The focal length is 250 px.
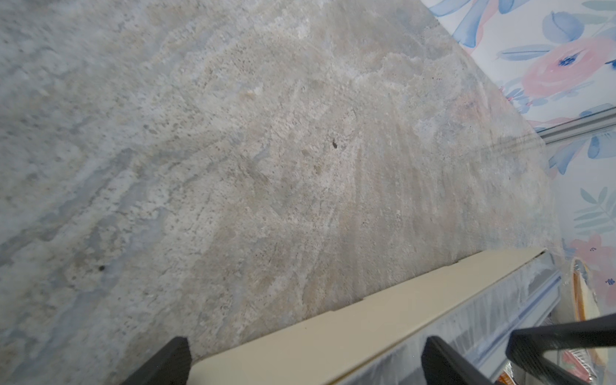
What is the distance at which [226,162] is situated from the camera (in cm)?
13.1

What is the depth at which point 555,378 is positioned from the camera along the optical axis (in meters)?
0.12

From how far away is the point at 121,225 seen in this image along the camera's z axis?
10.1 centimetres

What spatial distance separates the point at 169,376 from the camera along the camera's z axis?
0.08 metres

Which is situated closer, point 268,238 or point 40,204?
point 40,204

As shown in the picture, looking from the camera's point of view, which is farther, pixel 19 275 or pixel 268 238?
pixel 268 238

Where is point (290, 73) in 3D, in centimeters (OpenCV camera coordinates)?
(-1.1, -7.3, 16.8)

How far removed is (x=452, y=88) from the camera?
0.33m

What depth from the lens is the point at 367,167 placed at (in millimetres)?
197

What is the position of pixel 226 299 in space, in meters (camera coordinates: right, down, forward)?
(-0.039, 0.049, 0.118)

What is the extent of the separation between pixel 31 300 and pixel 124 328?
3.0 centimetres

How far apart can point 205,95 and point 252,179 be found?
1.84 inches

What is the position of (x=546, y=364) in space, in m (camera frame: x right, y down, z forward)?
(0.119, 0.080, 0.120)

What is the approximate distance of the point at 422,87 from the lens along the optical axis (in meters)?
0.28

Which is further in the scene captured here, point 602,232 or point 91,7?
point 602,232

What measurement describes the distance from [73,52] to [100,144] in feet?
0.12

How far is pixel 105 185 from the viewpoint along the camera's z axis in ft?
0.33

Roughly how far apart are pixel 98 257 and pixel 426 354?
0.423ft

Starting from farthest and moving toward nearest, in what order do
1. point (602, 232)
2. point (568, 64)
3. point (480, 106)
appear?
point (602, 232)
point (568, 64)
point (480, 106)

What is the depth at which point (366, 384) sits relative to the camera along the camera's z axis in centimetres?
8.7

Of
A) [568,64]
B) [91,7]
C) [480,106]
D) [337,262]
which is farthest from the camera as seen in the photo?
[568,64]

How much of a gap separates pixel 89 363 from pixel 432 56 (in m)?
0.38
